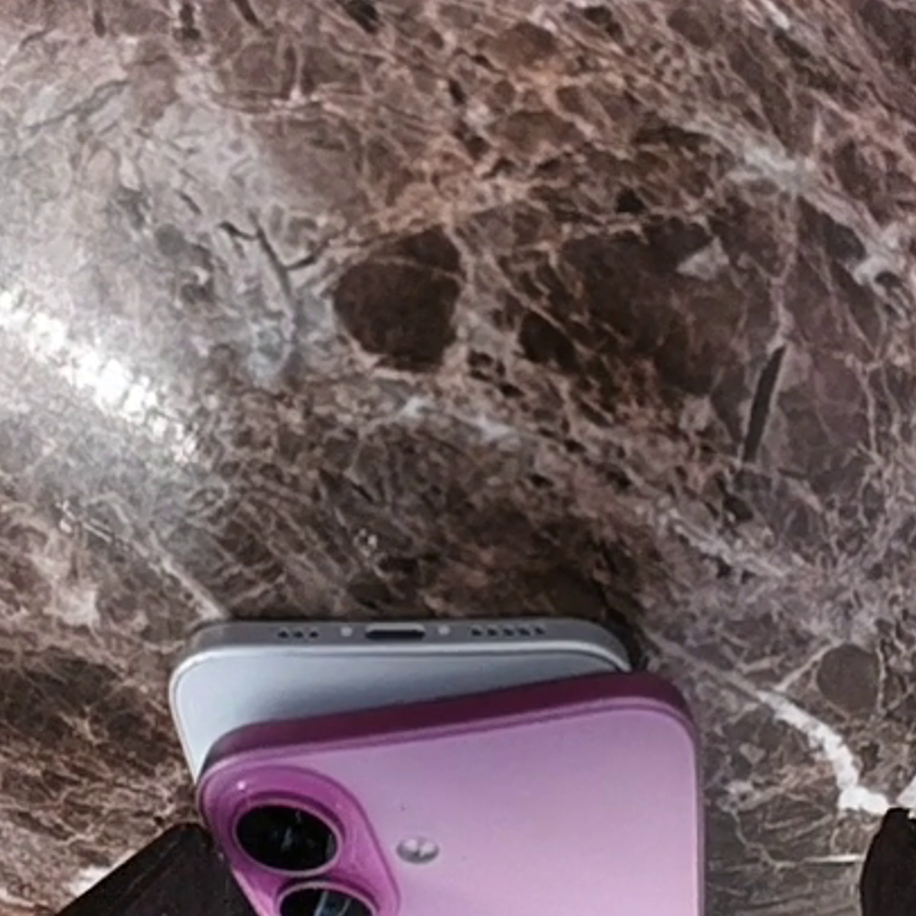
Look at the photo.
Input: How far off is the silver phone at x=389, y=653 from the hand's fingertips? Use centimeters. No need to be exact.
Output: It measures 4 cm.
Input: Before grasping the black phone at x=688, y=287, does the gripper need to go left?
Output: I can't answer that: there isn't a black phone in the photo.
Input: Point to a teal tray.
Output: I can't answer that: there isn't a teal tray in the photo.
